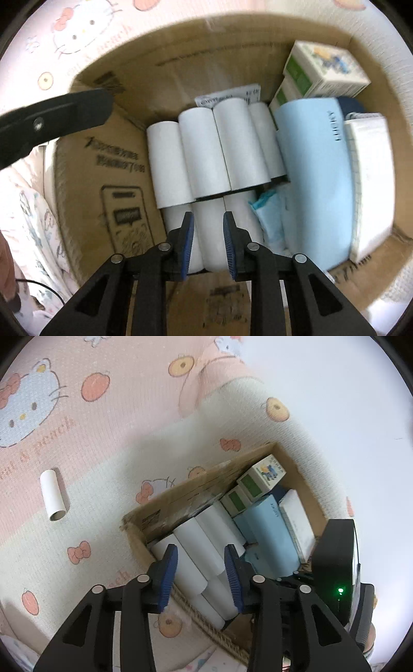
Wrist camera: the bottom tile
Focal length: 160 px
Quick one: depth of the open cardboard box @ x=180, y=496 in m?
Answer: I'd estimate 0.157 m.
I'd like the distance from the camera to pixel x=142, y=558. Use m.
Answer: The camera is 0.112 m from pixel x=142, y=558.
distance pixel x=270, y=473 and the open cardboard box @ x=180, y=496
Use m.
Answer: It comes to 0.170 m.
